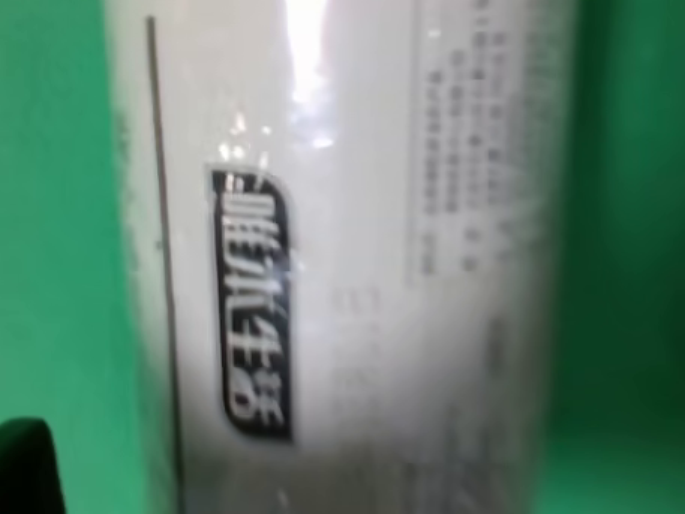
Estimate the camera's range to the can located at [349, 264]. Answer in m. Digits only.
0.111
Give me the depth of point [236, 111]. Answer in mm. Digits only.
106
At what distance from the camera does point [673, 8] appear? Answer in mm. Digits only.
164
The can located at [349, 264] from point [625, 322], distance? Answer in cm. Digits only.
9.2
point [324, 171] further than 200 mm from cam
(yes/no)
no
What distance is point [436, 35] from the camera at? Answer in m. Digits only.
0.103
